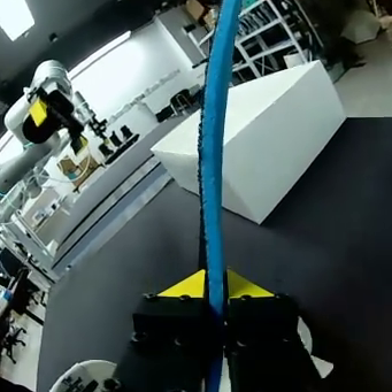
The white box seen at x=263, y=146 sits thirteen inches from the camera.
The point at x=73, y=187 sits one hundred sixty-one inches from the camera.
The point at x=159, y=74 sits one hundred seventy-three inches from the camera.
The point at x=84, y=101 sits fifty-three inches from the camera.
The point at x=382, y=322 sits six inches from the camera.
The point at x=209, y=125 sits three inches from the camera.
